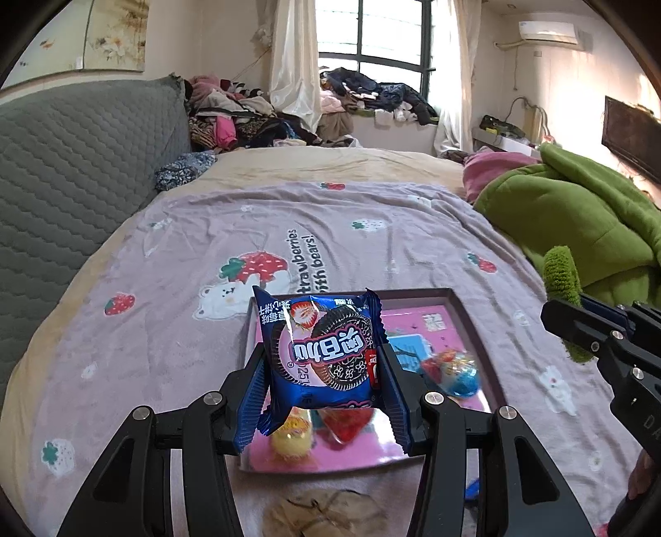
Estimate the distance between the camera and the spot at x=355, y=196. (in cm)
65.7 centimetres

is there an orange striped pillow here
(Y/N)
N

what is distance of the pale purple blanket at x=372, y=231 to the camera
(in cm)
52.6 centimetres

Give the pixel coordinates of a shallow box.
x=467, y=318

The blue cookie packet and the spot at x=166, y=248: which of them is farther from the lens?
The spot at x=166, y=248

